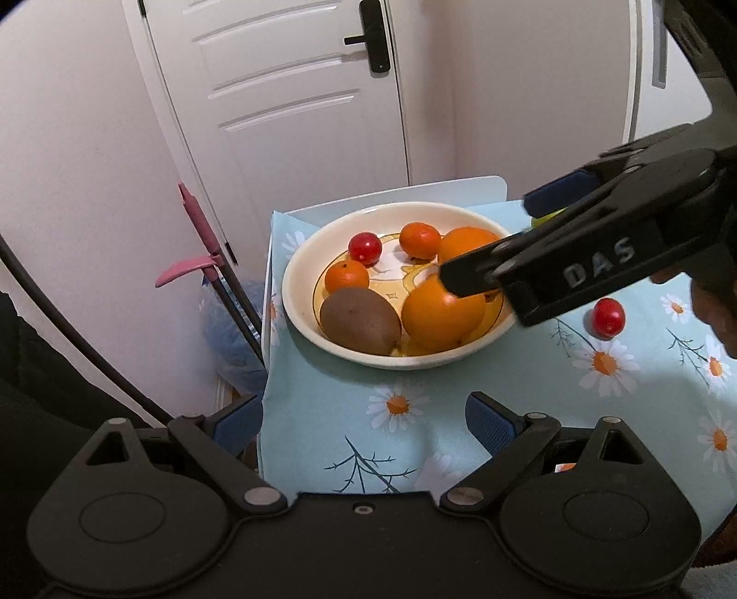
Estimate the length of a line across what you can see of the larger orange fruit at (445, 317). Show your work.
Real size ≈ 4.9 cm
Opposite edges: (405, 300), (473, 329)
Apparent size = √((473 − 405)² + (329 − 300)²) = 74 px
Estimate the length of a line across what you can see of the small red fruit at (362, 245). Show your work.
Real size ≈ 3.1 cm
Opposite edges: (351, 239), (380, 256)
Apparent size = √((380 − 351)² + (256 − 239)²) = 34 px
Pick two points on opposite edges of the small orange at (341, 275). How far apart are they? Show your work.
Real size ≈ 3.5 cm
Opposite edges: (324, 278), (367, 272)
Apparent size = √((367 − 324)² + (278 − 272)²) = 43 px
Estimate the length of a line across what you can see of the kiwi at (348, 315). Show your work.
Real size ≈ 5.9 cm
Opposite edges: (320, 308), (401, 330)
Apparent size = √((401 − 320)² + (330 − 308)²) = 84 px
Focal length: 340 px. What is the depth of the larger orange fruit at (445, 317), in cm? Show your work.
Depth = focal length × real size ÷ apparent size = 340 × 4.9 ÷ 74 = 22.5 cm
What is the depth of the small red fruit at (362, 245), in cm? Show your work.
Depth = focal length × real size ÷ apparent size = 340 × 3.1 ÷ 34 = 31.0 cm
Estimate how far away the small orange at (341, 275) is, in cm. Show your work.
Depth = focal length × real size ÷ apparent size = 340 × 3.5 ÷ 43 = 27.7 cm
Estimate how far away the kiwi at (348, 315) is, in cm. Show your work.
Depth = focal length × real size ÷ apparent size = 340 × 5.9 ÷ 84 = 23.9 cm
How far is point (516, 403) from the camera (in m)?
0.21
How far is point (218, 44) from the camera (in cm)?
75.8
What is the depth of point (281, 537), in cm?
5.0
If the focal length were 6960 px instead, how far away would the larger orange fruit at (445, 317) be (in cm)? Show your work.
Depth = focal length × real size ÷ apparent size = 6960 × 4.9 ÷ 74 = 460.9 cm
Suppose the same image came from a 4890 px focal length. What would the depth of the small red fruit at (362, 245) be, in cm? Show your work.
Depth = focal length × real size ÷ apparent size = 4890 × 3.1 ÷ 34 = 445.9 cm
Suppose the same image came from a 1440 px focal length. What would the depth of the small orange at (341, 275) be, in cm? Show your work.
Depth = focal length × real size ÷ apparent size = 1440 × 3.5 ÷ 43 = 117.2 cm
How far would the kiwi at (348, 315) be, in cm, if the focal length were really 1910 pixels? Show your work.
Depth = focal length × real size ÷ apparent size = 1910 × 5.9 ÷ 84 = 134.2 cm
